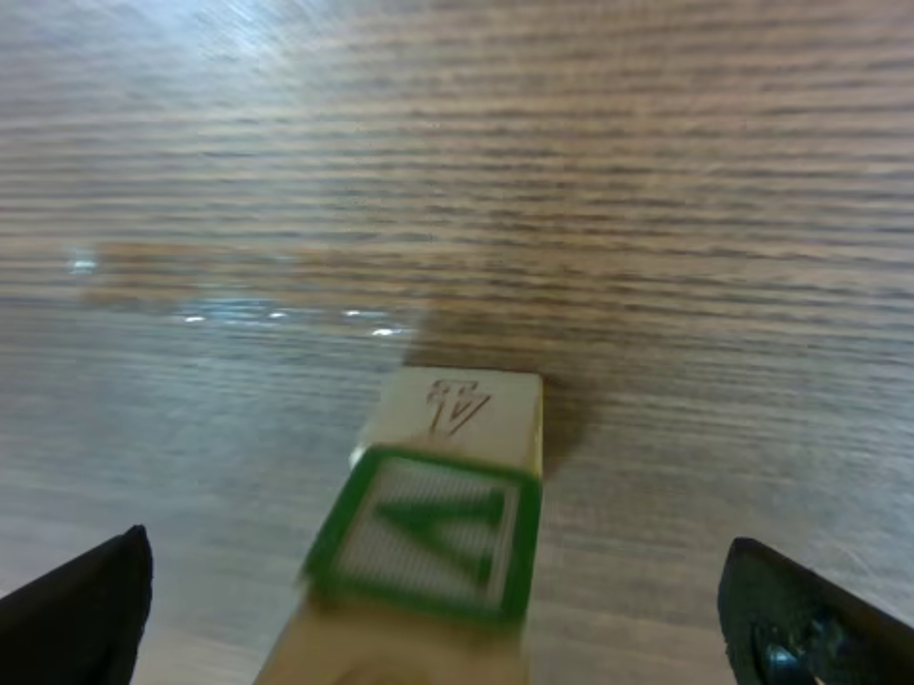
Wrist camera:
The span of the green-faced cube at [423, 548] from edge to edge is 3.1 centimetres.
